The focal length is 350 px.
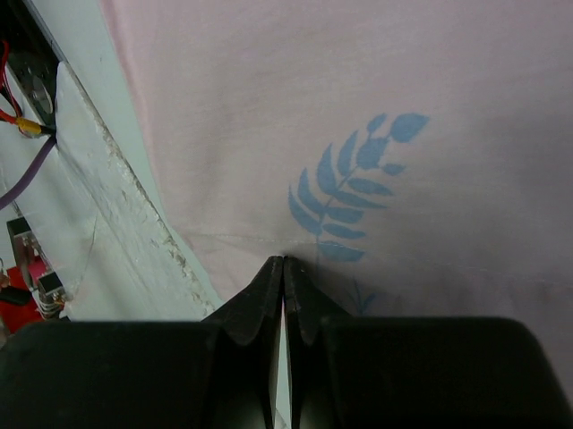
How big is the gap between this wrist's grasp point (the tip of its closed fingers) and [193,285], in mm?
96

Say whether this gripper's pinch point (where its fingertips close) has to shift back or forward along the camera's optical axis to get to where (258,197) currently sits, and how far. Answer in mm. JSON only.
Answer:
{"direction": "back", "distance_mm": 18}

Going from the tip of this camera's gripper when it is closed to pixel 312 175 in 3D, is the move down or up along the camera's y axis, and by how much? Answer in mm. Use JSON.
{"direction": "up", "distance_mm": 33}

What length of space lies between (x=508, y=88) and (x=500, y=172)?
0.71 inches

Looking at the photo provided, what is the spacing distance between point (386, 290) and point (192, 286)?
147mm

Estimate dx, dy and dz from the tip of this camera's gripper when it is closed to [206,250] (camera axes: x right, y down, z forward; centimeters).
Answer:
(-3.8, -0.2, 2.3)

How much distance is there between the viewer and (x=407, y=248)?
0.331 ft

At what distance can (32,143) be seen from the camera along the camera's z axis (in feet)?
1.229

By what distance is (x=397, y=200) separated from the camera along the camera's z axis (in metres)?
0.097

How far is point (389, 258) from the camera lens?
0.349 ft

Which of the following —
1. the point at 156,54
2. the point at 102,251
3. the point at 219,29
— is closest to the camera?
the point at 219,29

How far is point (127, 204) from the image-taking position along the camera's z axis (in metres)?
0.251

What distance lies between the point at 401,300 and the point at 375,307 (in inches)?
0.42

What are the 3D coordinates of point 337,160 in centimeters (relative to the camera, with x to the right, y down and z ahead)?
(1.6, -1.6, 10.5)

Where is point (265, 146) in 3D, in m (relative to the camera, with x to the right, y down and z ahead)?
(-0.006, -0.023, 0.122)

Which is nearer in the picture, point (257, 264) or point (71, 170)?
point (257, 264)

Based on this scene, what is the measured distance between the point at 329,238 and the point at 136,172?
155mm

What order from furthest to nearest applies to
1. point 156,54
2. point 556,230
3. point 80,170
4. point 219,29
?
point 80,170 > point 156,54 > point 219,29 > point 556,230

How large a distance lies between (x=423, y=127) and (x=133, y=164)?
0.187 m

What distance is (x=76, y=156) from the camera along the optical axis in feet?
0.955

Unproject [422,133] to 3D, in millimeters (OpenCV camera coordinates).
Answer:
(34, -20, 86)

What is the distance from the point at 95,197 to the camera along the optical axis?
0.297 m

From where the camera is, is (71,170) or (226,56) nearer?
(226,56)

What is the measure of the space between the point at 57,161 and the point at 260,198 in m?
0.296

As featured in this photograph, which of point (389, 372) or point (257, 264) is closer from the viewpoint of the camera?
point (389, 372)

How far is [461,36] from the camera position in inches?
2.95

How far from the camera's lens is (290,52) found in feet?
0.340
